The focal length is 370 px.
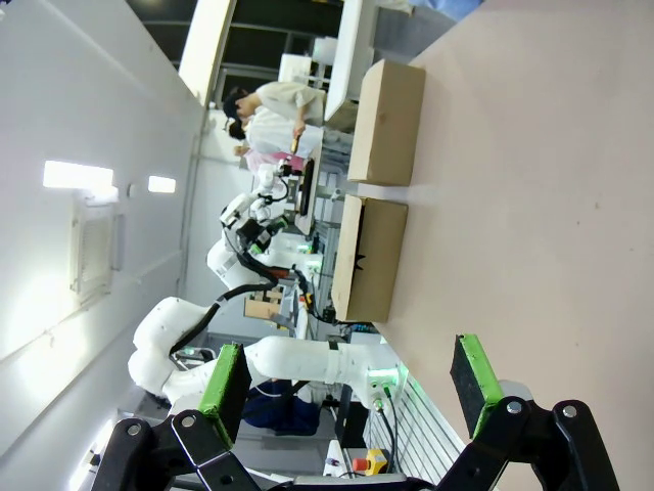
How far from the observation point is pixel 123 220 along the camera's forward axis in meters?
3.33

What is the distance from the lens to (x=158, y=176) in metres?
4.25

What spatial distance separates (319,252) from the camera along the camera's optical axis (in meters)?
2.65

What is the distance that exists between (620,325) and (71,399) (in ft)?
10.93

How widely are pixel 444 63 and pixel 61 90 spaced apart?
2.46 meters

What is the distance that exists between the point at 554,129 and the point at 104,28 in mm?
3120

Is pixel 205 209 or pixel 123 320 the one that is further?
pixel 205 209

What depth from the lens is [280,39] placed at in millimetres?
5239

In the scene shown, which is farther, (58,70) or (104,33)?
(104,33)

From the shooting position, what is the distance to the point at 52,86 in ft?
5.71

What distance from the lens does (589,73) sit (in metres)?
0.26

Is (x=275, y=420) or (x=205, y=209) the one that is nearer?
(x=275, y=420)

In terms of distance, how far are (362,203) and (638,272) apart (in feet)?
1.72

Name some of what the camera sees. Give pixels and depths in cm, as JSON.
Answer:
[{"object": "boxes", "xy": [369, 256], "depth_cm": 69.6}]

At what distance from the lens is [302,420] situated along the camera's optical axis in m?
2.77

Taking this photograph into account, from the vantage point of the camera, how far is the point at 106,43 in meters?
2.26

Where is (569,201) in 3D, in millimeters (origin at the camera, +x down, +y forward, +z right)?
(-47, 291, 223)

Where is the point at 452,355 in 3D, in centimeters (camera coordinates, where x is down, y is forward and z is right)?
(13.8, 46.9, 16.7)
